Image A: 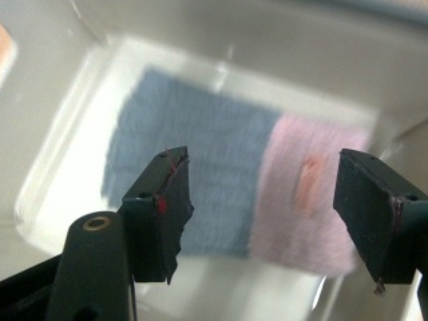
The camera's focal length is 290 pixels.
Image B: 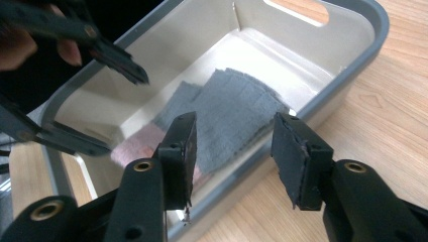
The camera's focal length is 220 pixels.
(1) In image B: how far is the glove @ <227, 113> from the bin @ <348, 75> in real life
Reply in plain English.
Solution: Straight line: 11.3 centimeters.
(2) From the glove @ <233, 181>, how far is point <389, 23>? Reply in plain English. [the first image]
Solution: My estimate is 11.1 centimeters.
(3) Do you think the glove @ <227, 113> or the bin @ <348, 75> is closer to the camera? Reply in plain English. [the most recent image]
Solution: The bin is nearer the lens.
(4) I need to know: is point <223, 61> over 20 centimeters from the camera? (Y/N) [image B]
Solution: Y.
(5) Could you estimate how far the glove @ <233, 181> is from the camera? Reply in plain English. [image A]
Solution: The glove @ <233, 181> sits about 17.4 centimeters away.
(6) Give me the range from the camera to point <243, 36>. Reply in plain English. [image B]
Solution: It's roughly 29.2 centimeters from the lens.
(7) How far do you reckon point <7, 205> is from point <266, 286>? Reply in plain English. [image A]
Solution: Around 19.0 centimeters, point to point.
